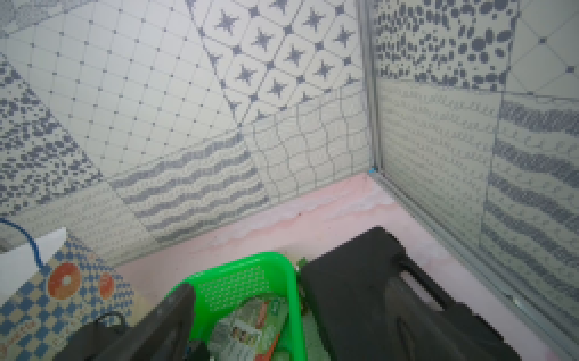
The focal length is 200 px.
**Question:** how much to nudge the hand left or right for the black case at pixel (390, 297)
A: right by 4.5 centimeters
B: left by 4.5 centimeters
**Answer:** A

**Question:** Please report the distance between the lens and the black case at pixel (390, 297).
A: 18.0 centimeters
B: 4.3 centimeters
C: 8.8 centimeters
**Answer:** C

